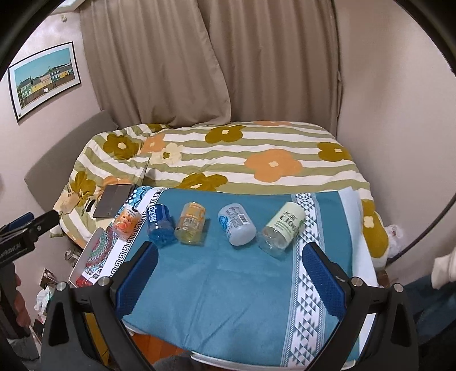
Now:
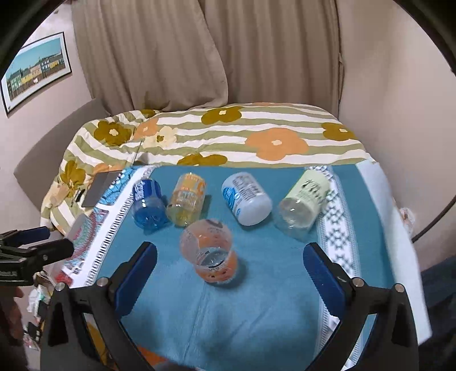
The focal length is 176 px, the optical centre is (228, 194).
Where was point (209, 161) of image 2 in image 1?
[211, 181]
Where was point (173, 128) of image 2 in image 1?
[179, 145]
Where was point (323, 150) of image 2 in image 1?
[315, 171]
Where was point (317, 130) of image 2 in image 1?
[312, 150]
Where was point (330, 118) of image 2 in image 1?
[327, 137]
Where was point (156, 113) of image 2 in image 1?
[162, 128]
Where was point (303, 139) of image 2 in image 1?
[299, 160]
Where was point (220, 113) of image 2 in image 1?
[223, 132]
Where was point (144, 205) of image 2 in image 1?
[157, 227]
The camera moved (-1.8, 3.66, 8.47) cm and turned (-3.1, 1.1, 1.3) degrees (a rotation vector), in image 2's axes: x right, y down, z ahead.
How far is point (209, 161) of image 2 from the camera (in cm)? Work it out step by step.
Same point in image 1: (211, 181)
Lens distortion: small
Without the rotation = (211, 181) rotated by (3.1, -1.1, -1.3) degrees = (207, 172)
Parallax in y = 172 - 161 = 11 px
Pixels from centre = 172 - 194 = -22 px
Depth = (focal length * move down - pixels from centre * move ahead) / parallax = (176 * 3.66 - (-22) * 8.47) / 11 = (644.16 - (-186.34)) / 11 = 830.5 / 11 = 75.5 cm
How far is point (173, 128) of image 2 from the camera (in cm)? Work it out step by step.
Same point in image 1: (179, 145)
Lens distortion: too large to triangulate
Depth by eye ~ 105.2 cm
